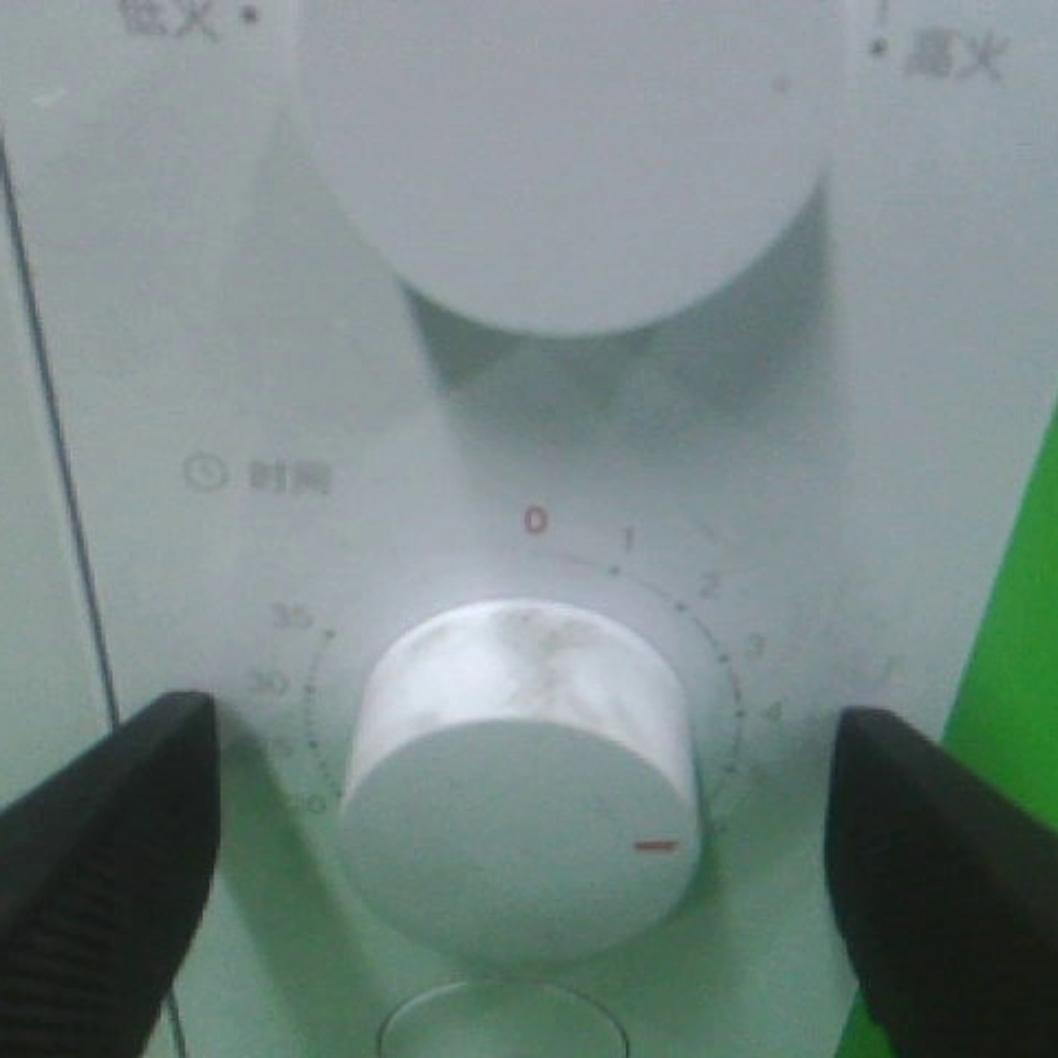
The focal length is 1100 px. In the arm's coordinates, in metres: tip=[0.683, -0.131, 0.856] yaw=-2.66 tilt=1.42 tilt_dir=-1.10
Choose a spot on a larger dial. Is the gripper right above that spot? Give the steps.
Larger dial: pixel (560, 155)
Where the gripper would land: (540, 773)
Offset right in the image ≈ -0.003 m
Offset up in the image ≈ -0.011 m (measured parallel to the ground, though from here the point appears above the landing spot)
Image right, in the arm's axes = (cos(yaw), sin(yaw)) = (cos(-2.66), sin(-2.66)) = (-0.886, -0.463)
Image up, in the arm's axes = (-sin(yaw), cos(yaw)) = (0.463, -0.886)
Move = offset right · image right + offset up · image up = -0.003 · (-0.886, -0.463) + (-0.011) · (0.463, -0.886) = (-0.002, 0.011) m
Target = tip + move = (0.683, -0.131) + (-0.002, 0.011) = (0.681, -0.120) m
Length of the move = √((-0.002)² + 0.011²) = 0.011 m
Lined up (within 0.02 m)? 0.011 < 0.02, so yes
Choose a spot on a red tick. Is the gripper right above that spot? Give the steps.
Red tick: pixel (660, 845)
Where the gripper would land: (540, 773)
Offset right in the image ≈ 0.013 m
Offset up in the image ≈ -0.010 m
Image right, in the arm's axes = (cos(yaw), sin(yaw)) = (cos(-2.66), sin(-2.66)) = (-0.886, -0.463)
Image up, in the arm's axes = (-sin(yaw), cos(yaw)) = (0.463, -0.886)
Move = offset right · image right + offset up · image up = 0.013 · (-0.886, -0.463) + (-0.010) · (0.463, -0.886) = (-0.016, 0.003) m
Target = tip + move = (0.683, -0.131) + (-0.016, 0.003) = (0.667, -0.128) m
Length of the move = √((-0.016)² + 0.003²) = 0.016 m
Lined up (within 0.02 m)? 0.016 < 0.02, so yes
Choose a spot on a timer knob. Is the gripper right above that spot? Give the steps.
Timer knob: pixel (521, 772)
Where the gripper would land: (540, 773)
Offset right in the image ≈ -0.002 m
Offset up in the image ≈ -0.010 m
Image right, in the arm's axes = (cos(yaw), sin(yaw)) = (cos(-2.66), sin(-2.66)) = (-0.886, -0.463)
Image up, in the arm's axes = (-sin(yaw), cos(yaw)) = (0.463, -0.886)
Move = offset right · image right + offset up · image up = -0.002 · (-0.886, -0.463) + (-0.010) · (0.463, -0.886) = (-0.003, 0.010) m
Target = tip + move = (0.683, -0.131) + (-0.003, 0.010) = (0.680, -0.121) m
Length of the move = √((-0.003)² + 0.010²) = 0.010 m
Lined up (within 0.02 m)? 0.010 < 0.02, so yes
